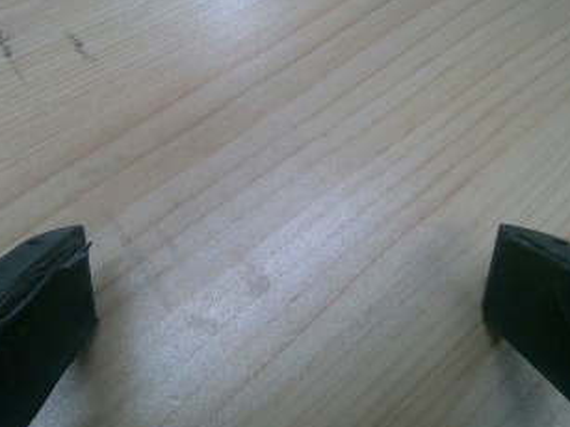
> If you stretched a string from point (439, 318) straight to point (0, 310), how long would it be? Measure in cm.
9.3 centimeters
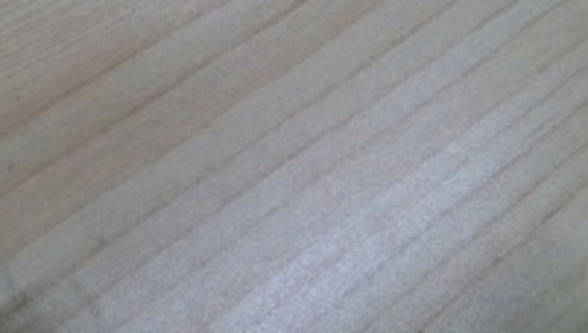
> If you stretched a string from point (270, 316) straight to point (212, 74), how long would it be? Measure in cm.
5.0 centimeters
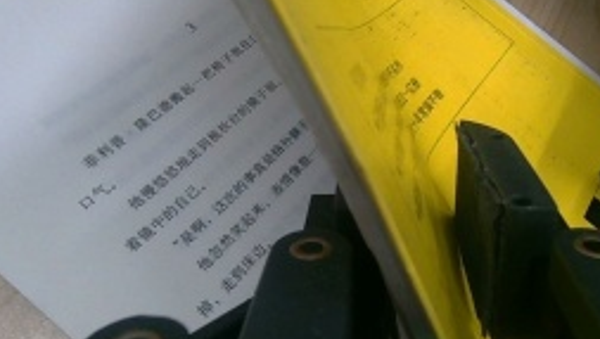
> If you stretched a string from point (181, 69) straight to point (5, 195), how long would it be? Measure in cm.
5.1 centimeters
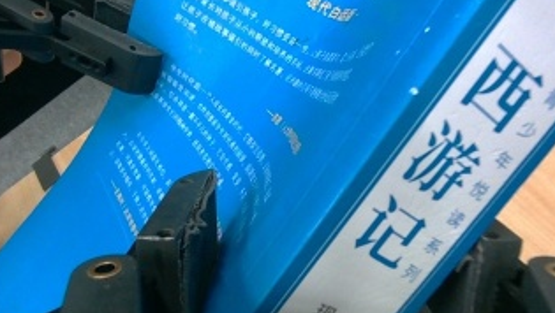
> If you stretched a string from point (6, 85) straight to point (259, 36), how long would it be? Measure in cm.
141.0 centimeters
